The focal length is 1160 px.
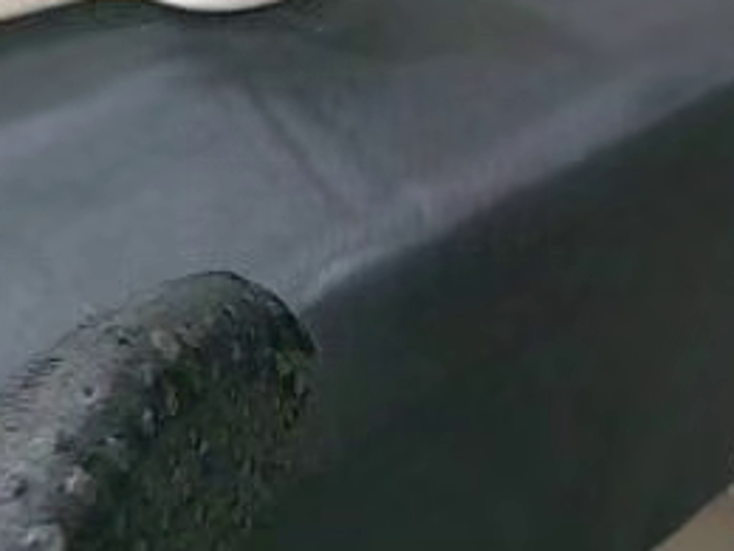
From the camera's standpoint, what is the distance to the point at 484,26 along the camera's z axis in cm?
24.3

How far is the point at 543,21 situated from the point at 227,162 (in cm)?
7.6

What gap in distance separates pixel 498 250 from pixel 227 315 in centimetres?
12.1

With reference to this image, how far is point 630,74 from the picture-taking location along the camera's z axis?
0.748 ft

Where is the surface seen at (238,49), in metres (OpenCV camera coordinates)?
(-0.026, -0.047, 0.244)

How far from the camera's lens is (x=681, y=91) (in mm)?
223

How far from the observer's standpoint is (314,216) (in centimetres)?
20.8

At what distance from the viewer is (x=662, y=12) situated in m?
0.242

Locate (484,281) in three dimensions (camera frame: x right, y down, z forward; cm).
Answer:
(2.1, 0.1, 20.7)

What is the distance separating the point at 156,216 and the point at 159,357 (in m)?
0.135

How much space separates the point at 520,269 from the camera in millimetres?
210

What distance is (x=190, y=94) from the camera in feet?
0.772

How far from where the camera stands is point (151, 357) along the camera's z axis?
0.263ft

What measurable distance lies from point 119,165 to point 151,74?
2.7 centimetres

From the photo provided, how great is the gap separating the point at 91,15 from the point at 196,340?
18.8cm

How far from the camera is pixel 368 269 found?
0.648 feet

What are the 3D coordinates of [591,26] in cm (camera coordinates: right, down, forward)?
(4.8, -5.4, 24.1)
